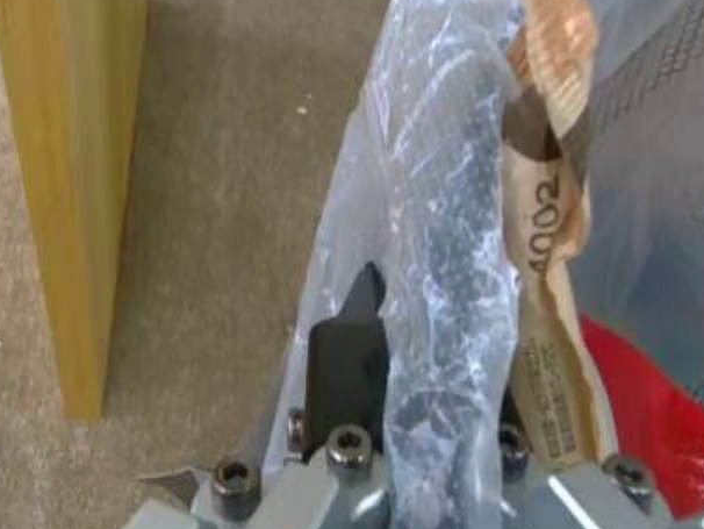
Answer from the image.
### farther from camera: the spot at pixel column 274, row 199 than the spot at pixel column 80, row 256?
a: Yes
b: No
a: Yes

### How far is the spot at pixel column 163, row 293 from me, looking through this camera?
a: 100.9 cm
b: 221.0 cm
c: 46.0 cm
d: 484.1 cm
c: 46.0 cm

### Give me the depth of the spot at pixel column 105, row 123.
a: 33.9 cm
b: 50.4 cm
a: 33.9 cm

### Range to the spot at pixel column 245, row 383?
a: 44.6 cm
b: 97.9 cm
a: 44.6 cm

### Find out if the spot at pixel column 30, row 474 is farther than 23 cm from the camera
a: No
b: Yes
b: Yes

